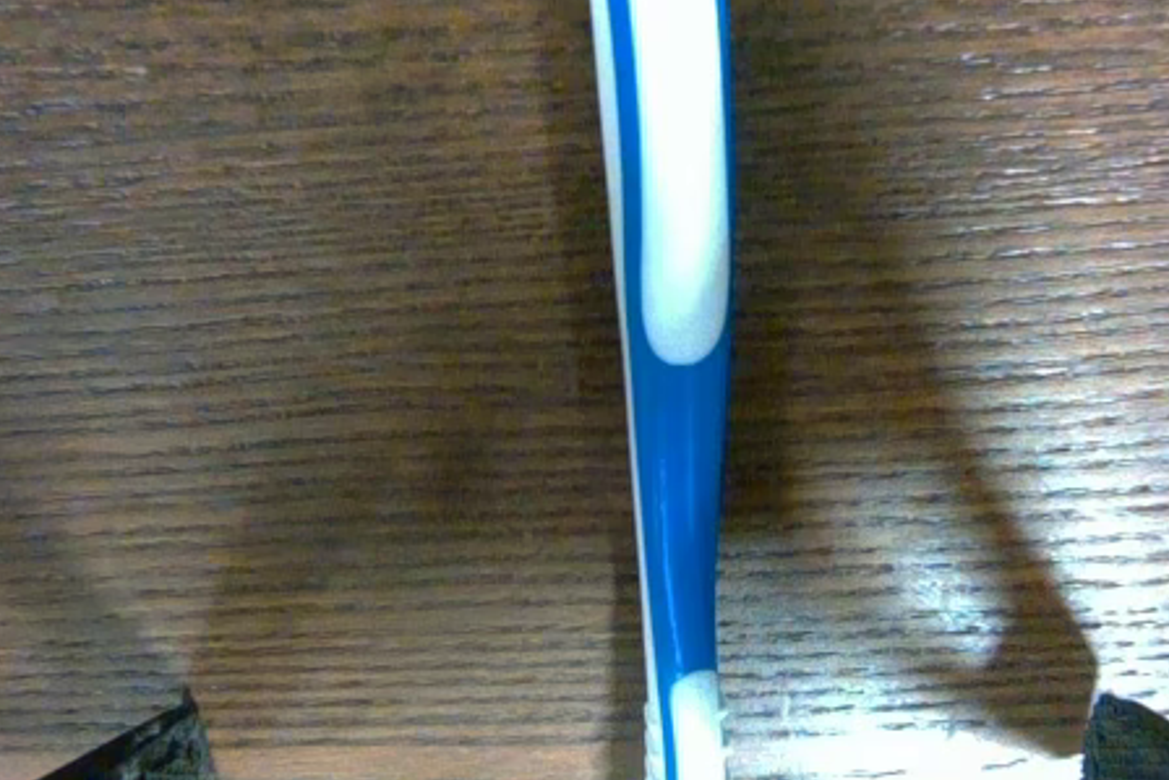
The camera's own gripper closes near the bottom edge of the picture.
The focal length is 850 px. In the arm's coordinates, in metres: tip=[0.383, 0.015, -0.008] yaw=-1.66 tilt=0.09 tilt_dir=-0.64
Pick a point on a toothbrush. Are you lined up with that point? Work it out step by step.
Toothbrush: pixel (674, 450)
Spot straight below the gripper: (615, 735)
Offset right in the image ≈ 0.005 m
Offset up in the image ≈ 0.040 m
Image right, in the arm's axes = (cos(yaw), sin(yaw)) = (cos(-1.66), sin(-1.66)) = (-0.089, -0.996)
Image up, in the arm's axes = (-sin(yaw), cos(yaw)) = (0.996, -0.089)
Move = offset right × image right + offset up × image up = 0.005 × (-0.089, -0.996) + 0.040 × (0.996, -0.089) = (0.039, -0.009) m
Target = tip + move = (0.383, 0.015) + (0.039, -0.009) = (0.422, 0.006) m
Length of the move = √(0.039² + (-0.009)²) = 0.040 m
Lined up (within 0.02 m)? 0.040 ≥ 0.02, so no
